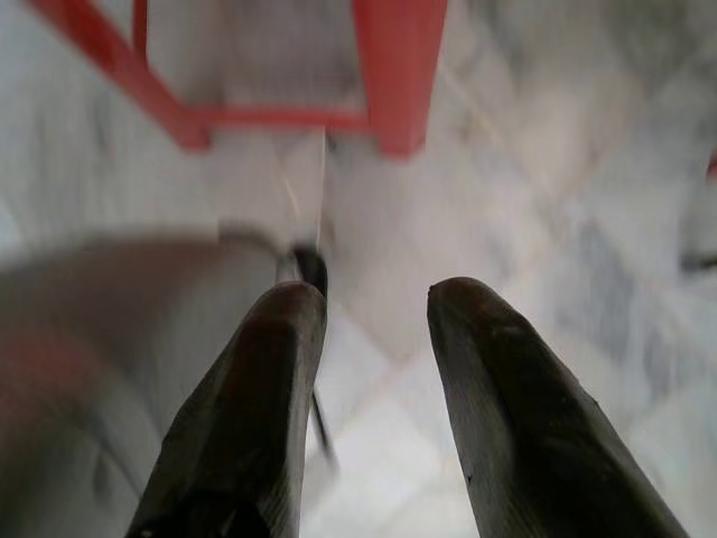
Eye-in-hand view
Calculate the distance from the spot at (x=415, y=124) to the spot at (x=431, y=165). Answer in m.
0.139 metres.
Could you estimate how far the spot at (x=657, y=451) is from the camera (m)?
0.646 metres.
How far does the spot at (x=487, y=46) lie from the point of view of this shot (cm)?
60.7 centimetres.
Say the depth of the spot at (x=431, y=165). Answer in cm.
61.8 centimetres.
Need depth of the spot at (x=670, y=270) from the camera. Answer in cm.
62.5 centimetres.
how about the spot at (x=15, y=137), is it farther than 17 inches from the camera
Yes.
